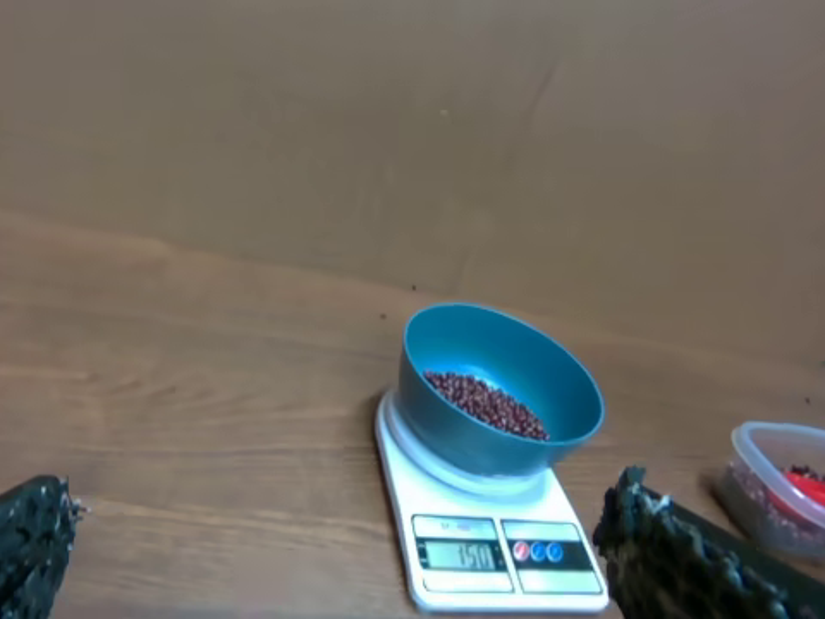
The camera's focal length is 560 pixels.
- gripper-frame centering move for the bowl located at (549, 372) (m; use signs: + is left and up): [-0.183, -0.199]
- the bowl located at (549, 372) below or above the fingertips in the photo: above
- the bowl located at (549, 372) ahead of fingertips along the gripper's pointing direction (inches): 14.1
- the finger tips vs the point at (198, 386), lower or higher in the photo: lower
